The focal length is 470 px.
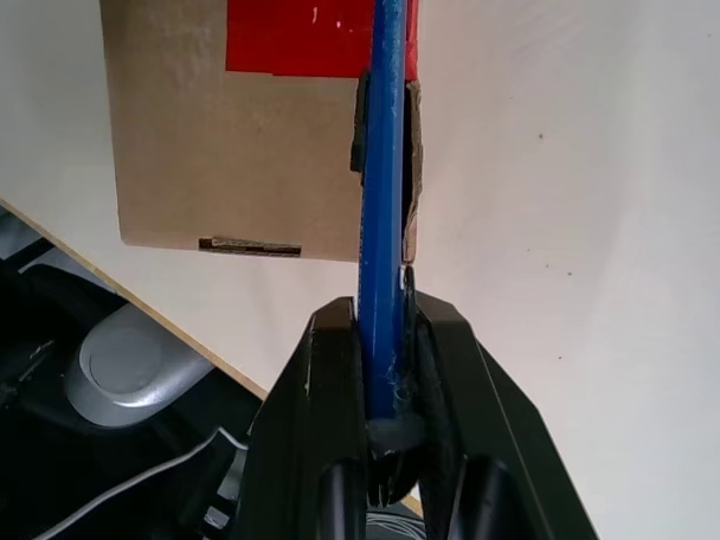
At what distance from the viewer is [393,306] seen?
0.080 meters

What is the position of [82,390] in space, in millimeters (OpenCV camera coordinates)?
(-224, 97, 371)

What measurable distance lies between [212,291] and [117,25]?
125 mm

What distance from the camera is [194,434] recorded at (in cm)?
52.6

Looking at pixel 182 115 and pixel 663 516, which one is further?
pixel 663 516

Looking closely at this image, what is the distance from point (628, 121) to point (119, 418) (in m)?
0.405

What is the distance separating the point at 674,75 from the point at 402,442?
18.0 centimetres

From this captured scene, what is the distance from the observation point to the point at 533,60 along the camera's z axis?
0.177 metres

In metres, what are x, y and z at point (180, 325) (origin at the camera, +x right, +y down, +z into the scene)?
(-0.091, 0.028, 0.234)

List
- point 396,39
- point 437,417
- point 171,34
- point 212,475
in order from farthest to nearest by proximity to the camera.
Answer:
point 212,475, point 171,34, point 396,39, point 437,417

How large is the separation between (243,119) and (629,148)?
147 mm

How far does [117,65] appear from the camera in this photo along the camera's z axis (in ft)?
0.455

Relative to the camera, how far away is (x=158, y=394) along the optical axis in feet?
1.254

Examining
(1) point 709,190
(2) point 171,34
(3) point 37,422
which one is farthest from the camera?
(3) point 37,422

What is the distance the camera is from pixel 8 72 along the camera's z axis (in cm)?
20.3

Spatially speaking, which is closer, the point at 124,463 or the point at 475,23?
the point at 475,23

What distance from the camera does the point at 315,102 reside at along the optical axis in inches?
5.27

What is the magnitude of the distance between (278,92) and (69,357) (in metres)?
0.359

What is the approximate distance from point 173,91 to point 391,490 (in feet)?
0.417

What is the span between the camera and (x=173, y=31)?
134 millimetres

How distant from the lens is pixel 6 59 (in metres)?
0.202

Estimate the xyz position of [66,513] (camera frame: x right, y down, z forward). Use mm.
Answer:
(-260, 216, 407)

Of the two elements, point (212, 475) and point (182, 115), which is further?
point (212, 475)
